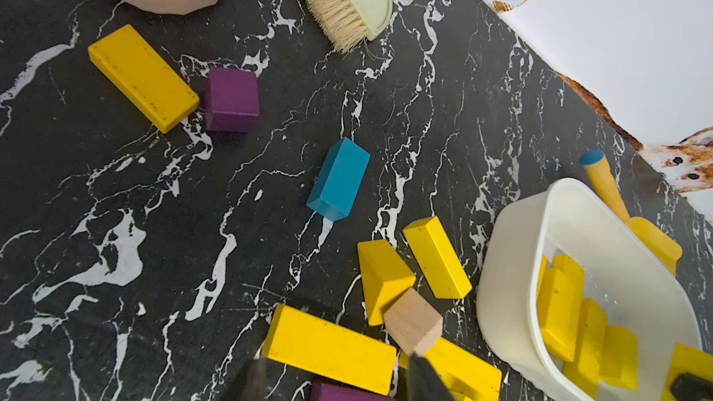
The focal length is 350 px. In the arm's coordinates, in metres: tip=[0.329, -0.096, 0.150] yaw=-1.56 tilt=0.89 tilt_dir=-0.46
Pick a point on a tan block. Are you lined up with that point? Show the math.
Tan block: pixel (411, 324)
Spot straight below the gripper: (226, 331)
Offset right in the image ≈ 0.113 m
Offset up in the image ≈ 0.001 m
Image right, in the arm's axes = (cos(yaw), sin(yaw)) = (cos(-1.56), sin(-1.56)) = (0.011, -1.000)
Image up, in the arm's axes = (-sin(yaw), cos(yaw)) = (1.000, 0.011)
Move = offset right × image right + offset up × image up = 0.113 × (0.011, -1.000) + 0.001 × (1.000, 0.011) = (0.002, -0.113) m
Target = tip + move = (0.329, -0.096) + (0.002, -0.113) = (0.331, -0.209) m
Distance to move = √(0.002² + (-0.113)²) = 0.113 m
Lined up (within 0.02 m)? 0.113 ≥ 0.02, so no
